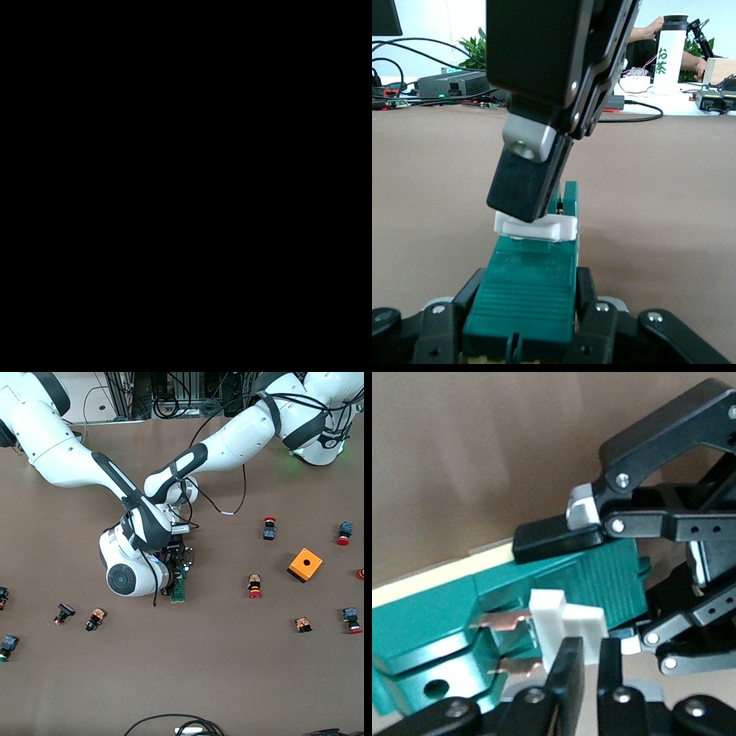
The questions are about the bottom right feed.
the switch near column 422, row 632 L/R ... left
